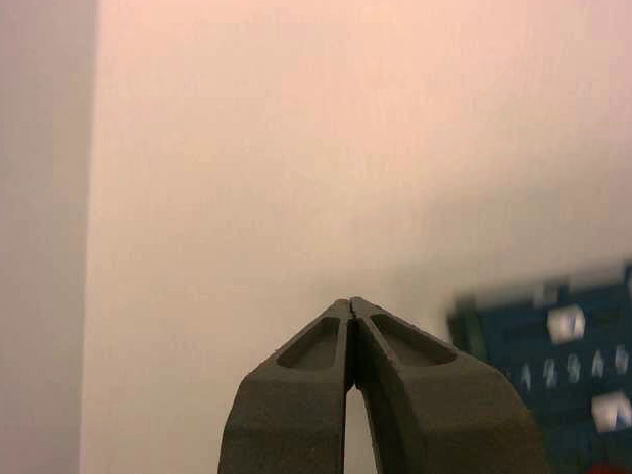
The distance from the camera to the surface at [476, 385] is 7.8 centimeters.
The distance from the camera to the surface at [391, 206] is 41.1 centimeters.
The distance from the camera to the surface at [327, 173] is 42.7 centimeters.
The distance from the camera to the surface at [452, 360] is 9.0 centimeters.
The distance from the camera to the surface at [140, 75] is 48.0 centimeters.
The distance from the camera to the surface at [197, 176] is 44.6 centimeters.
